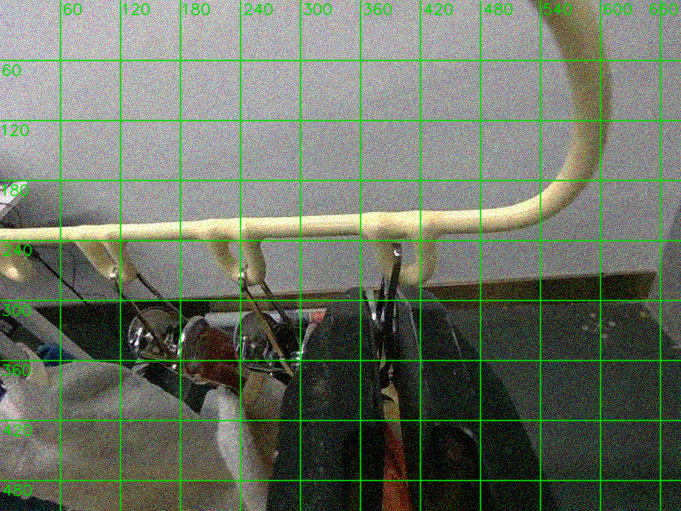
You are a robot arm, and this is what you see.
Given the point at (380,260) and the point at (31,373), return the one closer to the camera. the point at (380,260)
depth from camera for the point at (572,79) approx. 74 mm
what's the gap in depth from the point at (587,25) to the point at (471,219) approx. 37 mm
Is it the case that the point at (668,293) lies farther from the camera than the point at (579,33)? yes
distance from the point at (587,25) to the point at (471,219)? approx. 48 mm
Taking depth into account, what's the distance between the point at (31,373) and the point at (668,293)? approx. 1131 mm
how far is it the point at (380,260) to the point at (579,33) approx. 64 mm
